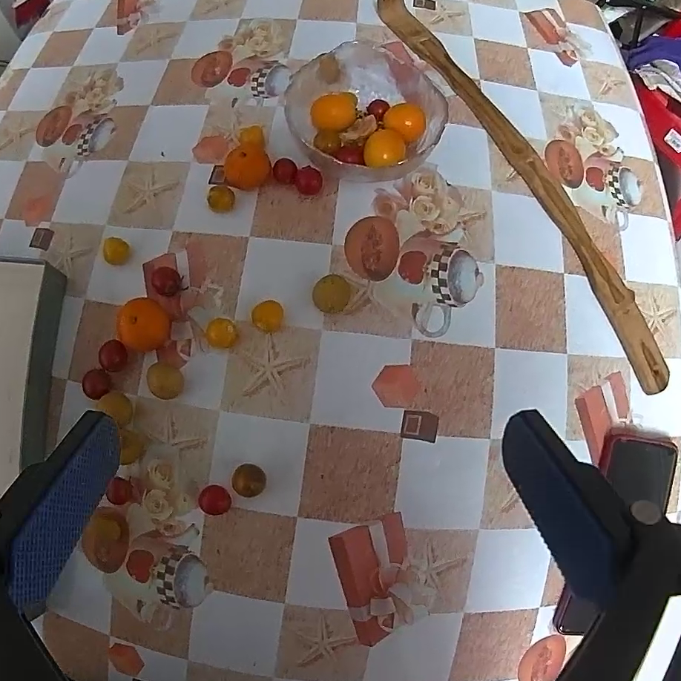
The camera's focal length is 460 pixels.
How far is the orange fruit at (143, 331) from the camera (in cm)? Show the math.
Actual span ≈ 3.8 cm
Edges: (143, 297), (143, 351)
Span in the image = 351 - 297 = 54 px
Distance = focal length * actual span / span in the image = 460 * 3.8 / 54 = 32.4 cm
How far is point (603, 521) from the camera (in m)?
0.06
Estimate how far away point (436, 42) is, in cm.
40.4
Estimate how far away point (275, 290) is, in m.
0.33
